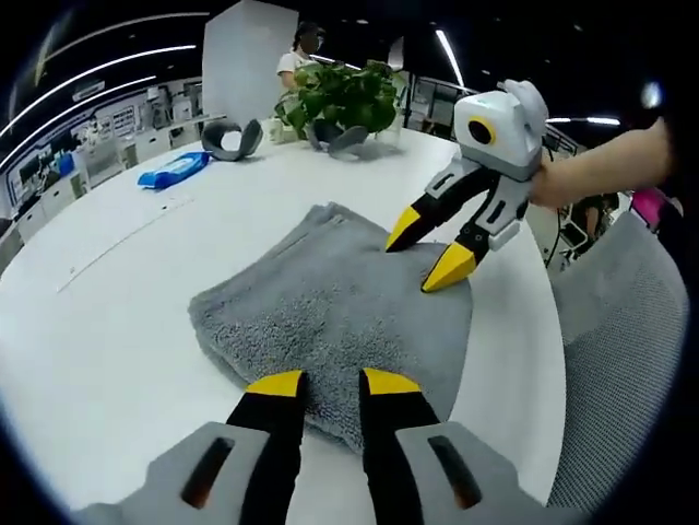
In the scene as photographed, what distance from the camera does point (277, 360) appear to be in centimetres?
12.1

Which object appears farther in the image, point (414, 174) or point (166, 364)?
point (414, 174)

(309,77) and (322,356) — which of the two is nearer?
(322,356)

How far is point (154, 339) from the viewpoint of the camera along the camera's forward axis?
134 mm

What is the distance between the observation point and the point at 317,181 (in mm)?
391

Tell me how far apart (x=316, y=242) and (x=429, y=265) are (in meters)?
0.105

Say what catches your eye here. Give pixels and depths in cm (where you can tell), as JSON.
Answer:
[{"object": "white table", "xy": [120, 317]}, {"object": "potted plant", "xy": [339, 98], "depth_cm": 49.5}, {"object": "blue packet", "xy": [175, 170], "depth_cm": 37.6}]

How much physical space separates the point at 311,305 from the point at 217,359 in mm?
77

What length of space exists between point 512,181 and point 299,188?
0.307 m

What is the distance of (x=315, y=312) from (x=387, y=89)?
0.716m

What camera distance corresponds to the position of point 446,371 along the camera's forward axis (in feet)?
0.414

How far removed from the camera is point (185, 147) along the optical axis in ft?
2.205

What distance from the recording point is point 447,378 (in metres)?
0.124

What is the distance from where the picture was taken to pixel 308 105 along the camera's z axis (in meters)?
0.509

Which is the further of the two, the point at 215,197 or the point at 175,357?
the point at 215,197

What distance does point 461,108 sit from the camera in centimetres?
13.7

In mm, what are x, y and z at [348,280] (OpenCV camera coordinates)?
(6, 11, 172)

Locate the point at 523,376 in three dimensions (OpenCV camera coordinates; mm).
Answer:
(161, 97, 137)
